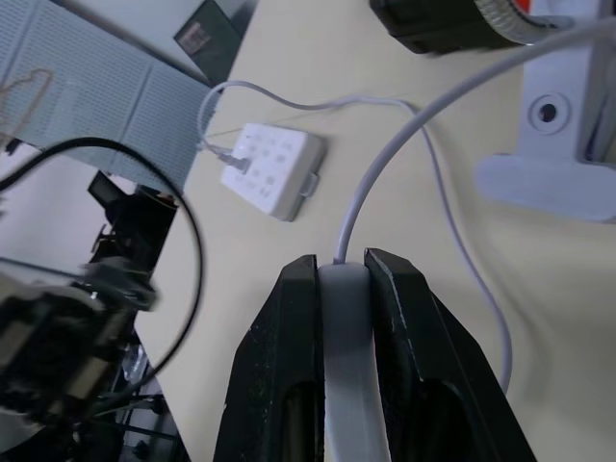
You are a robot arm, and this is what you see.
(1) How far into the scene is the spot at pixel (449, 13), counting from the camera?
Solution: 22.4 centimetres
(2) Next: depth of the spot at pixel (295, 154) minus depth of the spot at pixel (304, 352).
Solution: 29.0 centimetres
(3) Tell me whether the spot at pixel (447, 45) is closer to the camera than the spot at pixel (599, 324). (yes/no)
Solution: no
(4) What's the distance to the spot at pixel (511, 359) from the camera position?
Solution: 17.9 centimetres
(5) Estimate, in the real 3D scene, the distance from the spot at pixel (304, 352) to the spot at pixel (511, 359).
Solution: 15.9 centimetres
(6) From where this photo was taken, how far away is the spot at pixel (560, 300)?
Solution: 17.3 centimetres
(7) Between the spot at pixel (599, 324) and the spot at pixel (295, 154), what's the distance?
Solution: 25.9 centimetres
